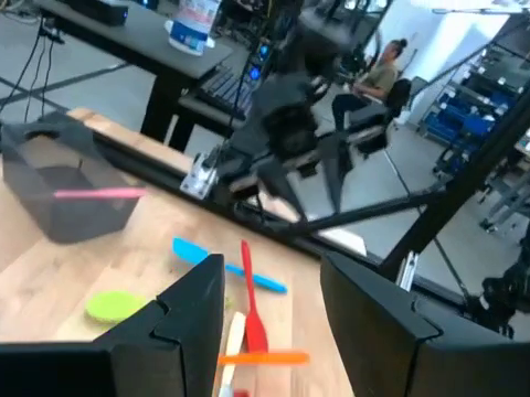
Where does the blue spatula @ <191, 253> sit laterally compared with the fingertips, in centimeters?

Left 8.0 cm.

What distance separates the red spatula @ <257, 342> from the camera, in centimeters?

48.0 cm.

Need the vertical delta between the gripper's pointing axis and the red spatula @ <257, 342> in gripper coordinates. Report lengths in centimeters.

Down 28.6 cm.

How far must you still advance to be level with the blue spatula @ <191, 253>, in centimeters?

38.5 cm.

